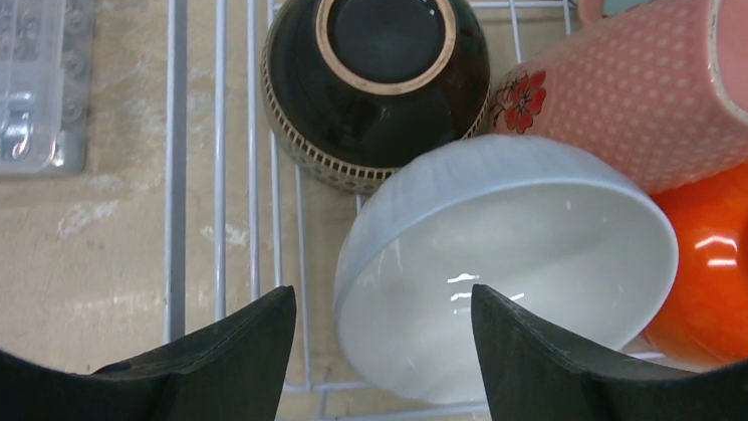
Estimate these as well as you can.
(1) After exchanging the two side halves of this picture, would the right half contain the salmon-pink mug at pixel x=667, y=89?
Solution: no
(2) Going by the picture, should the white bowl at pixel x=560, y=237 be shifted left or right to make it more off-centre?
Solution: right
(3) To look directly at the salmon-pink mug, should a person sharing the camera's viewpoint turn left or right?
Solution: right
